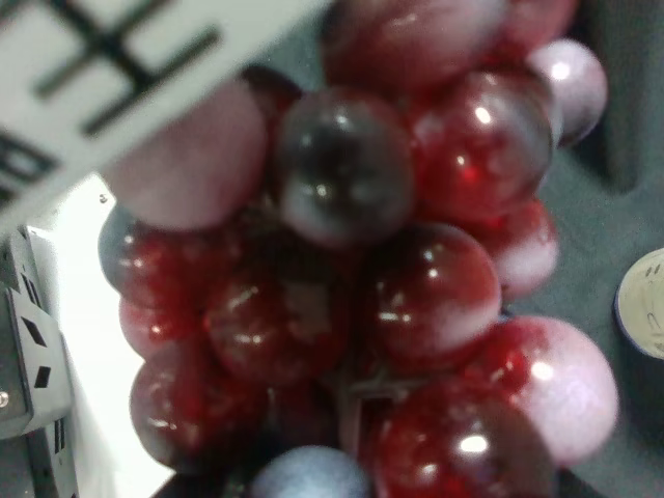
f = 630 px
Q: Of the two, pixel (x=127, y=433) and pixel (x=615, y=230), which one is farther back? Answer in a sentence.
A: Depth comparison of pixel (x=127, y=433) and pixel (x=615, y=230): the farther is pixel (x=127, y=433).
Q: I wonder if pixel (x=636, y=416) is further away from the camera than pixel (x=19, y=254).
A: No.
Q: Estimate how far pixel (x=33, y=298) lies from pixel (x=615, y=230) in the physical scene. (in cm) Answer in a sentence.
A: Pixel (x=615, y=230) and pixel (x=33, y=298) sit about 42.7 cm from each other.
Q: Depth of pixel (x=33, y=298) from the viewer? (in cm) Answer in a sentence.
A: In this image, the depth of pixel (x=33, y=298) is roughly 50.0 cm.
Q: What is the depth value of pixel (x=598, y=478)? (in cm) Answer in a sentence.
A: The distance between the lens and pixel (x=598, y=478) is 38.2 cm.
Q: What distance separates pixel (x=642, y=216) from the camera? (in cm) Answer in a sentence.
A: In this image, the depth of pixel (x=642, y=216) is roughly 40.0 cm.
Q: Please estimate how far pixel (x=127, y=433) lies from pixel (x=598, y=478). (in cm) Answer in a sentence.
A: Measured in 3D, the distance from pixel (x=127, y=433) to pixel (x=598, y=478) is 36.1 cm.
